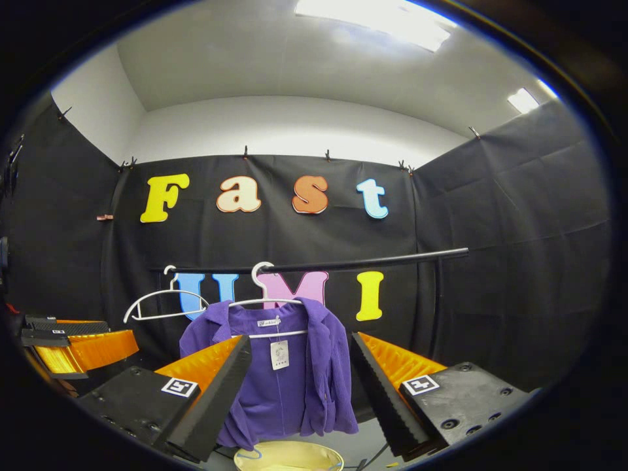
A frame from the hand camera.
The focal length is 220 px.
Query: From where this photo was taken, how far away is pixel [331, 331]? [inches]
Result: roughly 17.5 inches
Query: Which one's further back, pixel [171, 229] or pixel [336, 90]?
Result: pixel [336, 90]
Query: Pixel [285, 146] and pixel [280, 275]: which is further from the camera?
Result: pixel [285, 146]
Query: Find the depth of pixel [220, 375]. [inches]
Result: roughly 3.2 inches
Query: how far away is pixel [309, 101] from the camera in this shot
[inches]
Result: roughly 65.5 inches
Query: Tell me how far it is between pixel [280, 275] and pixel [336, 90]. [inches]
Result: roughly 80.5 inches
